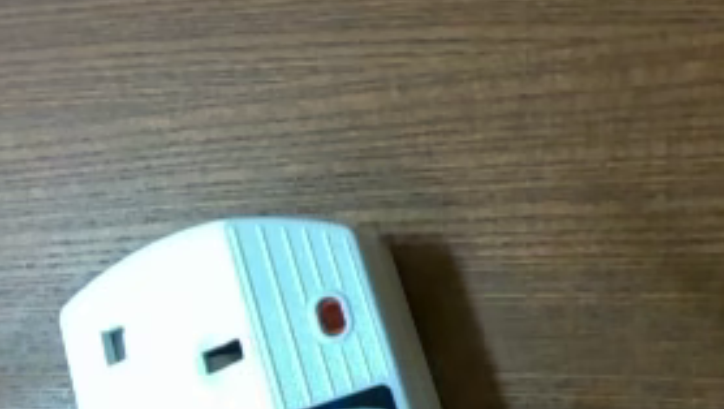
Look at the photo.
Input: For this image, is the spot at x=649, y=63 less than 39 cm away from the camera? Write 1 for yes and 0 for no.
Output: 1
Input: Looking at this photo, is the spot at x=105, y=95 or the spot at x=652, y=155 farther from where the picture was taken? Tell me briefly.
Output: The spot at x=105, y=95, I'd say.
Input: Say the depth of the spot at x=199, y=3. Tell me briefly.
Output: 22.4 cm, roughly.
